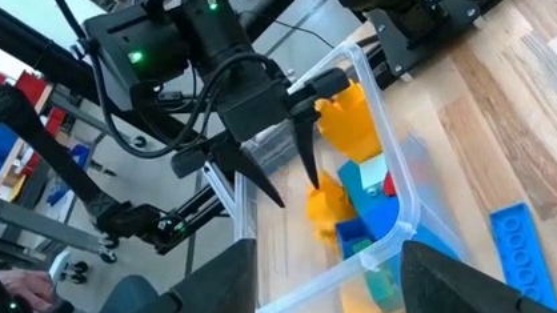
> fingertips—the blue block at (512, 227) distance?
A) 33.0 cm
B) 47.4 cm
A)
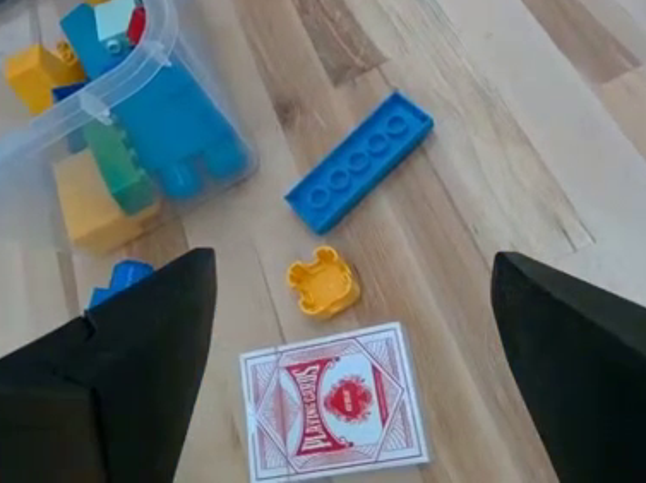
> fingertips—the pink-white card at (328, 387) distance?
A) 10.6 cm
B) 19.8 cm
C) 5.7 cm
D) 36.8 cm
B)
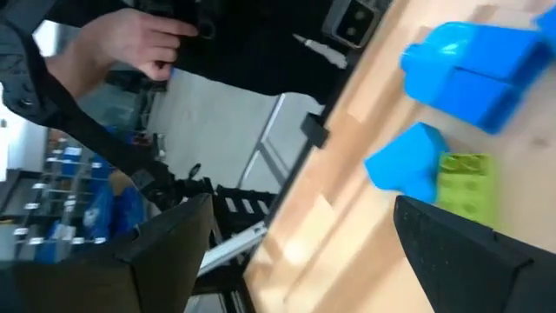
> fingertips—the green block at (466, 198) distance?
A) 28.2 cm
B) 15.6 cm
B)
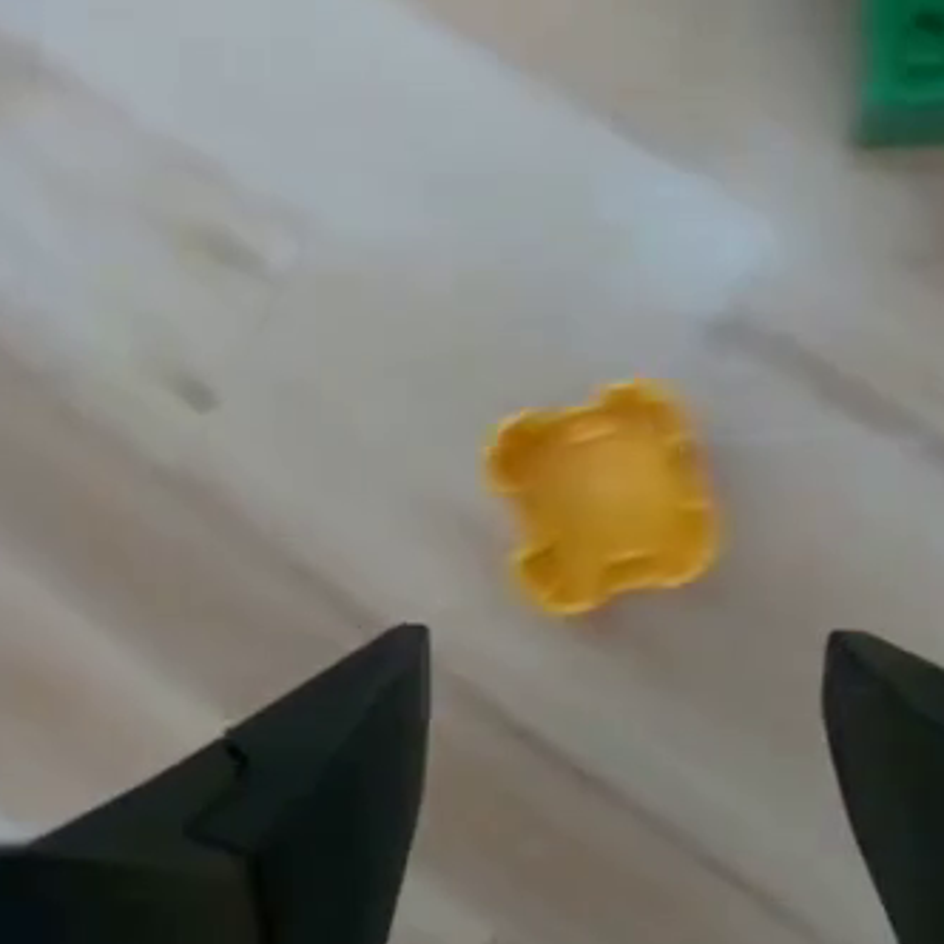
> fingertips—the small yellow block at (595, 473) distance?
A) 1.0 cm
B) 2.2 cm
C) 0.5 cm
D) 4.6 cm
D)
